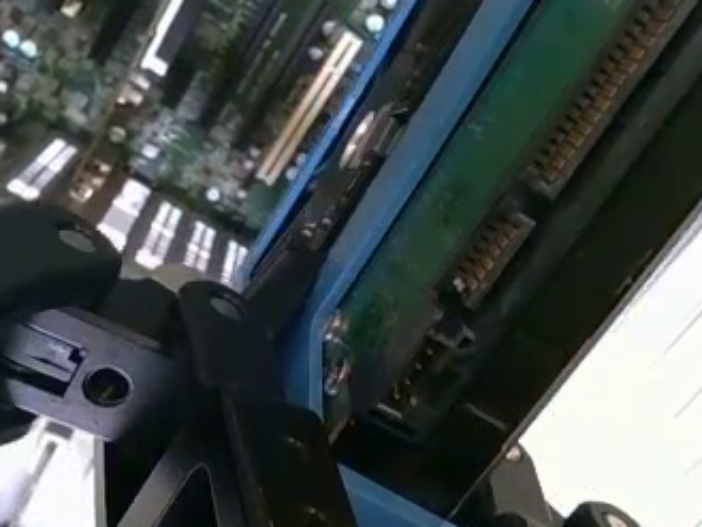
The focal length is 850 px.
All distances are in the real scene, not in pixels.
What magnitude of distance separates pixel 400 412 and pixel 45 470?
1.625ft

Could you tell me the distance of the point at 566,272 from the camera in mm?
109

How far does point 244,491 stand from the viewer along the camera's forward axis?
81 millimetres

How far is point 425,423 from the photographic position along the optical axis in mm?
114

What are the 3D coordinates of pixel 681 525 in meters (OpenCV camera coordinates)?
(0.241, 0.191, 0.607)

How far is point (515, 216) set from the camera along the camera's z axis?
4.29 inches

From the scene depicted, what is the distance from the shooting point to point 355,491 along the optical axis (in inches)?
4.17

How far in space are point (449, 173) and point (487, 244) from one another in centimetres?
1.8

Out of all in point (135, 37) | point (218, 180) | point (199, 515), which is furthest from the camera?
point (218, 180)

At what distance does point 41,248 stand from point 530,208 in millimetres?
61

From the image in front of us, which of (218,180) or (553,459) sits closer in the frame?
(218,180)

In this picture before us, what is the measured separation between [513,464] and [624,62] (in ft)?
0.194

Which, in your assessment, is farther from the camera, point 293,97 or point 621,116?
point 293,97

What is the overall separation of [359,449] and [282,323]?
3.0 centimetres

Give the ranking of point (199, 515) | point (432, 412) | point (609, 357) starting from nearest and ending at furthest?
point (199, 515) < point (432, 412) < point (609, 357)

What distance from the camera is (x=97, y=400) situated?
108 mm

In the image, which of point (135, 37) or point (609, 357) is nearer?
point (135, 37)

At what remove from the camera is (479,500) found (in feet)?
0.391

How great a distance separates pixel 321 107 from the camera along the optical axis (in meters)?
0.442

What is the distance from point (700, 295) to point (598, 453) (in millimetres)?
127

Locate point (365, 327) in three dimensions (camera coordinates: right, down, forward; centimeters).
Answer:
(0.2, 1.0, 12.5)

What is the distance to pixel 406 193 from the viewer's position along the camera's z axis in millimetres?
130

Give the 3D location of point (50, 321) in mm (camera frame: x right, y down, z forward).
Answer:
(-37, 7, 103)
